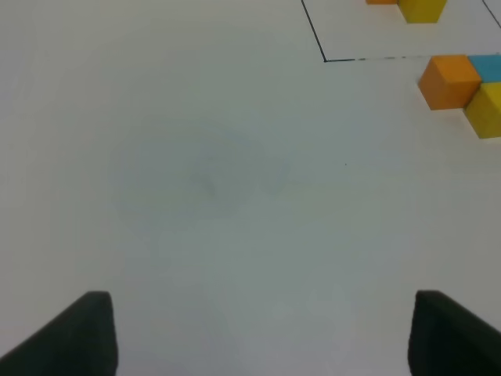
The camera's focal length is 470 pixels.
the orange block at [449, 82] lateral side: Right
